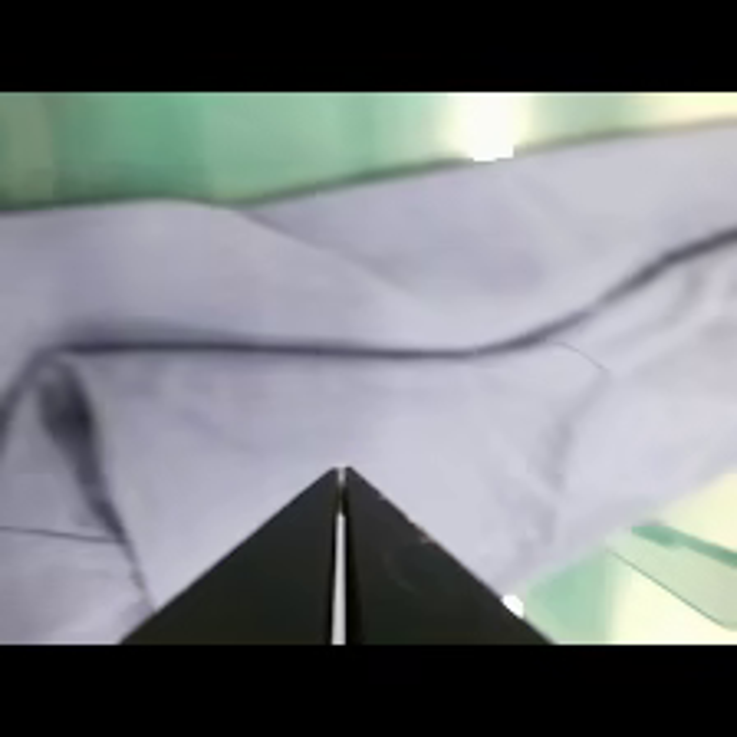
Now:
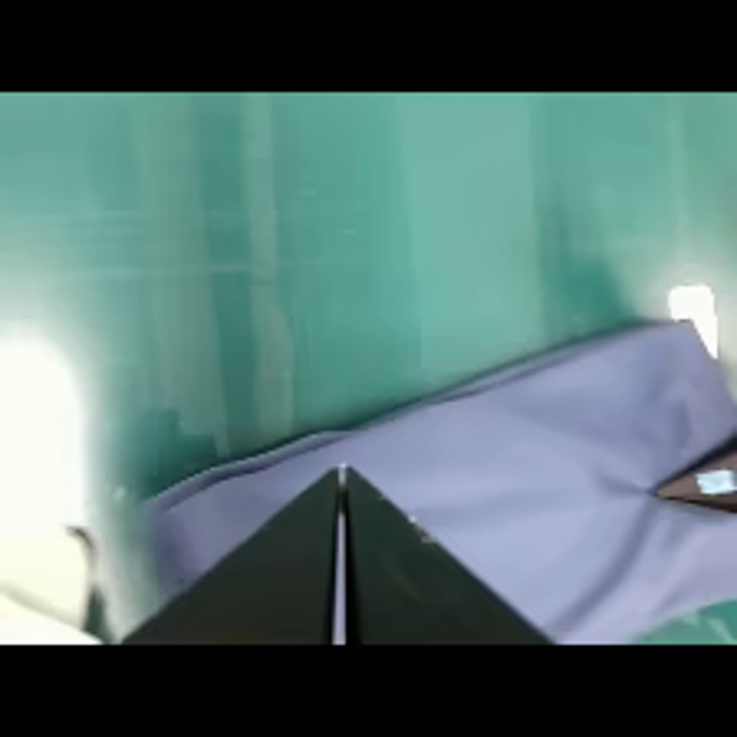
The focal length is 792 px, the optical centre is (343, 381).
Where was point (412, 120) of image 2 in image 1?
out of view
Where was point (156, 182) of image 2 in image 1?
out of view
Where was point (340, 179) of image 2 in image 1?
out of view
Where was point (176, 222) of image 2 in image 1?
out of view
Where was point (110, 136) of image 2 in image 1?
out of view
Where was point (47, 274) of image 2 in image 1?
out of view
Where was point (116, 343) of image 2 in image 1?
out of view
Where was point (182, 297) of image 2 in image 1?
out of view
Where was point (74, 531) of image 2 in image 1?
out of view
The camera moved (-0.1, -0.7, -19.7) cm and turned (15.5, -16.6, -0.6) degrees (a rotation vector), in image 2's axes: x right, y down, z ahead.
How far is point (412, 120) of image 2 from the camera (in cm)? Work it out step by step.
In image 1: out of view, so can't triangulate
Estimated depth ~ 50.0 cm
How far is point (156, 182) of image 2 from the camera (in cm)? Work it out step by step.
In image 1: out of view, so can't triangulate
Estimated depth ~ 45.5 cm
